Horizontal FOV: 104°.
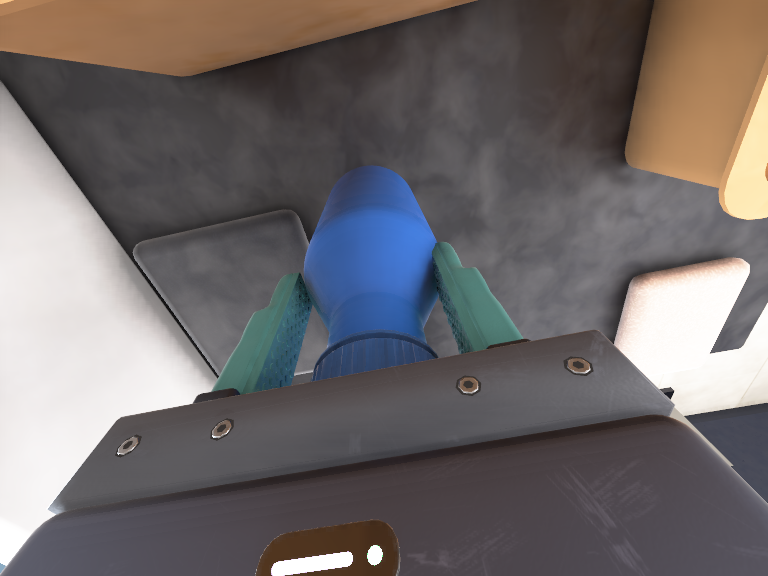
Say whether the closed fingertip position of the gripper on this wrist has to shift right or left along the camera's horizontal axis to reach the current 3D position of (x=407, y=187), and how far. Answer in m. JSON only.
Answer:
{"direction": "right", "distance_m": 0.025}

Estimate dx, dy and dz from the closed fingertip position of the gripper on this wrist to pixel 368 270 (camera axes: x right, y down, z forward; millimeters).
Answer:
(2, 0, -37)

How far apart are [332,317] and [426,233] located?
0.196ft

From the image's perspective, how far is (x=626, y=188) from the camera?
322 mm

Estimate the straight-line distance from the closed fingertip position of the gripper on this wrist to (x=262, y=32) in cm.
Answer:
16.6

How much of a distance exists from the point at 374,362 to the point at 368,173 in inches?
6.23

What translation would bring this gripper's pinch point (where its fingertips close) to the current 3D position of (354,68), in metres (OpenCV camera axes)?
(-0.017, -0.181, 0.105)

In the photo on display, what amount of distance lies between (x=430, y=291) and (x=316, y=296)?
49mm

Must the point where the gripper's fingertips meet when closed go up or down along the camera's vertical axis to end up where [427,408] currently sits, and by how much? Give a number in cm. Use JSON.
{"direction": "down", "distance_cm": 2.9}

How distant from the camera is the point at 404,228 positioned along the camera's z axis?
132 mm

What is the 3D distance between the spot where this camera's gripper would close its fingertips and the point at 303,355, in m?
0.27

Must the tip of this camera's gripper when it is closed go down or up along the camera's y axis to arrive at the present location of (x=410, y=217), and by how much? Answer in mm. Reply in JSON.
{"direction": "up", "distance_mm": 26}

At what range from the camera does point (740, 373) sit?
187.0cm

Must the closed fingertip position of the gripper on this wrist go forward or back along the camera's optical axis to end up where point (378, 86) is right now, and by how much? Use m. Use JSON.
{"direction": "forward", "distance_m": 0.112}

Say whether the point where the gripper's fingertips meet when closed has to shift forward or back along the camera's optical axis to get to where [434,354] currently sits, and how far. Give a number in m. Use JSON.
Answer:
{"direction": "back", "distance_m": 0.061}

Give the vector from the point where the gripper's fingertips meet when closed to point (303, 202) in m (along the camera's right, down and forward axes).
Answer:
(-0.076, -0.083, 0.162)

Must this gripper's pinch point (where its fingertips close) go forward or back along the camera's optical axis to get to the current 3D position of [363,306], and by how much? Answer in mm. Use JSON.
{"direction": "back", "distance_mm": 50}

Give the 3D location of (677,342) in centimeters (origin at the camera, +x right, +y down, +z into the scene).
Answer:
(39.2, 7.3, 40.3)

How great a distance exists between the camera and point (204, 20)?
0.474 feet

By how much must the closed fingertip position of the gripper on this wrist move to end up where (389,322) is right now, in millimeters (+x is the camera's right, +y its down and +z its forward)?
(10, 17, -57)
